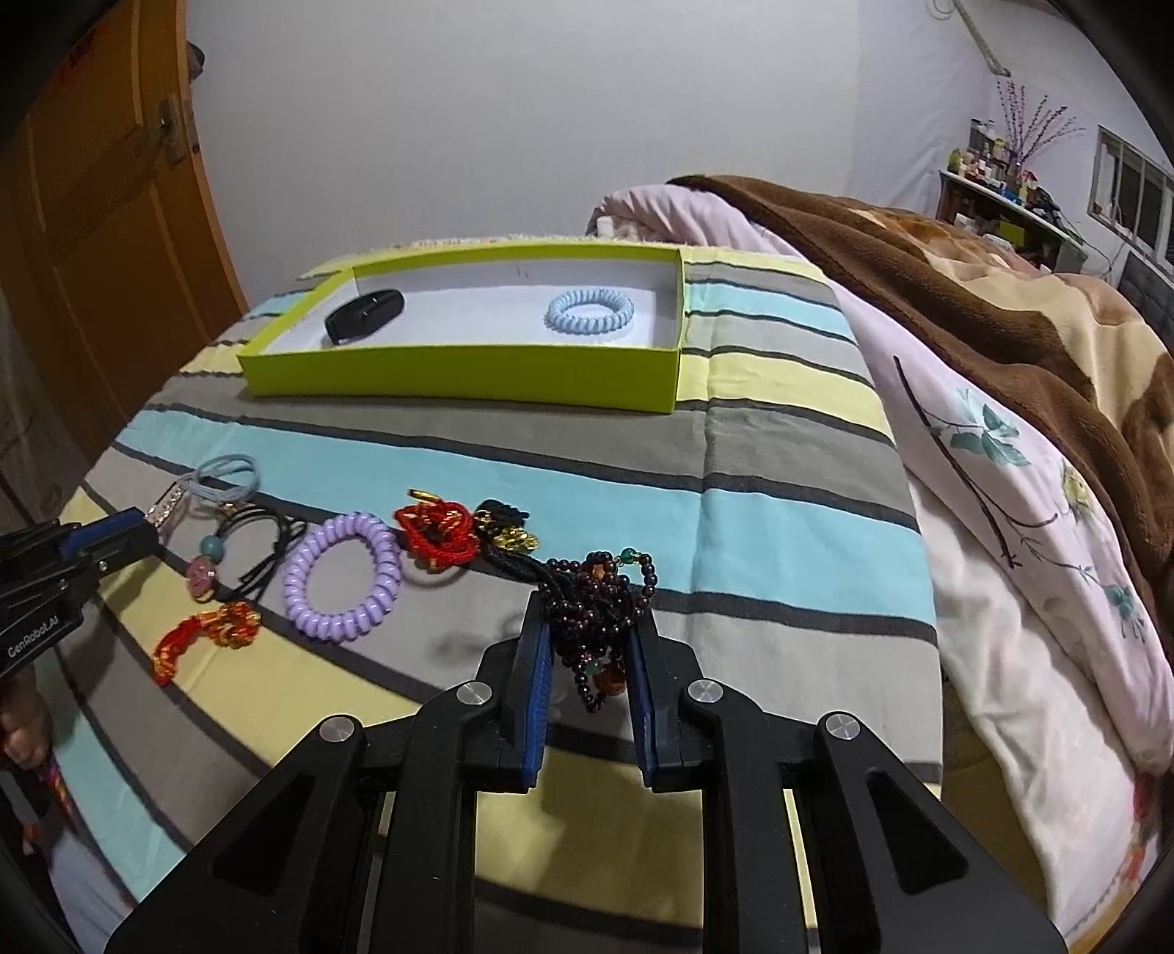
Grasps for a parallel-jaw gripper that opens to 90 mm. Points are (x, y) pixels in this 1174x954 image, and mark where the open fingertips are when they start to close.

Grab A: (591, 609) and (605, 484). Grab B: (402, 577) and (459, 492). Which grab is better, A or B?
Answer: B

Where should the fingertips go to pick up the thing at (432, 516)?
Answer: [[434, 622], [492, 467]]

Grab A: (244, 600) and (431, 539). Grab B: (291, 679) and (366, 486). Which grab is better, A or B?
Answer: B

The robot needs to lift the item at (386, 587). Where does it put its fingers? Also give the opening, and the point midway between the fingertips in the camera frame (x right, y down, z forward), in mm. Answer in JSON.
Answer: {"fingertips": [[293, 666], [378, 494]], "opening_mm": 80, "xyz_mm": [-94, 30, 151]}

